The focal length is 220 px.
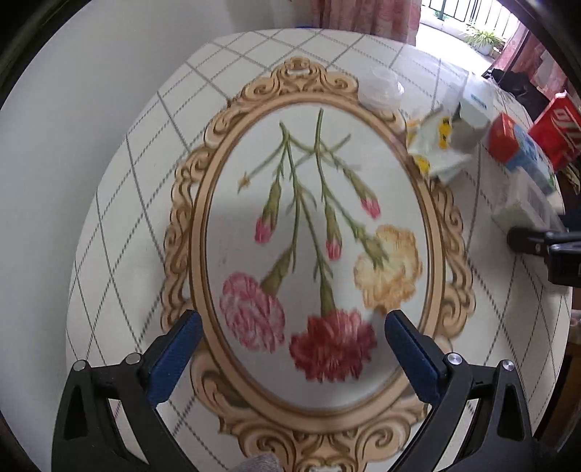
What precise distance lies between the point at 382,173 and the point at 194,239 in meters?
0.125

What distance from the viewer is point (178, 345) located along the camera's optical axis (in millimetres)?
81

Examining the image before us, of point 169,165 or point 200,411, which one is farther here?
point 169,165

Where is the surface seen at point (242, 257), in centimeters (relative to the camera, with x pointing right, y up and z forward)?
(-2.8, -0.5, 12.3)

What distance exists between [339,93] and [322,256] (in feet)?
0.451

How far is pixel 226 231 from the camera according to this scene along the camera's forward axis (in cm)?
12.8

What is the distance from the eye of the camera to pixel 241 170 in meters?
0.137

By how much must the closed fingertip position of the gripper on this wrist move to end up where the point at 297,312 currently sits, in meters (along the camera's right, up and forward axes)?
(0.003, 0.002, -0.017)

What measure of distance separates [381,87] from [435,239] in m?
0.135

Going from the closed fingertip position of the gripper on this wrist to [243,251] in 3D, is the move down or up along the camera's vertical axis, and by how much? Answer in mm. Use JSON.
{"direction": "up", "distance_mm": 33}

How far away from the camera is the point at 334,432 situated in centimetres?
9.4

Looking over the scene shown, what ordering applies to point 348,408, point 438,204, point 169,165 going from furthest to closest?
point 169,165 → point 438,204 → point 348,408

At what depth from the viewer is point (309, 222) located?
0.408 feet

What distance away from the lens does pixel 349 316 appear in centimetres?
11.0

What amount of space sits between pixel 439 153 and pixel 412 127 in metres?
0.034

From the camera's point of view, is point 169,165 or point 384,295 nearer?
point 384,295

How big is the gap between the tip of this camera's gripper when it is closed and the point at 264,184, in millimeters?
76

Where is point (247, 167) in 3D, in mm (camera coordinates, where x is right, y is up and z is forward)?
(-29, 53, 137)

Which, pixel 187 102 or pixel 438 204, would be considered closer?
pixel 438 204

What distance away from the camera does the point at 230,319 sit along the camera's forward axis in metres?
0.116

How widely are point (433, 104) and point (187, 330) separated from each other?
0.828 feet

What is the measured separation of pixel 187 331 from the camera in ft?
0.302

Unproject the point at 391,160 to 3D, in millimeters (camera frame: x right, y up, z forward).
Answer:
(66, 59, 130)

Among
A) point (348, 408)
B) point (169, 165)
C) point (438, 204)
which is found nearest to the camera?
point (348, 408)

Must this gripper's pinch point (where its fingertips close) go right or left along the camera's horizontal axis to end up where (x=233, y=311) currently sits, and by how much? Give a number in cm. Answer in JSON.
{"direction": "left", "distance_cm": 3.2}

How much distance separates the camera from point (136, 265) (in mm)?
130

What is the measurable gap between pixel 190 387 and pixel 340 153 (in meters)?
0.177
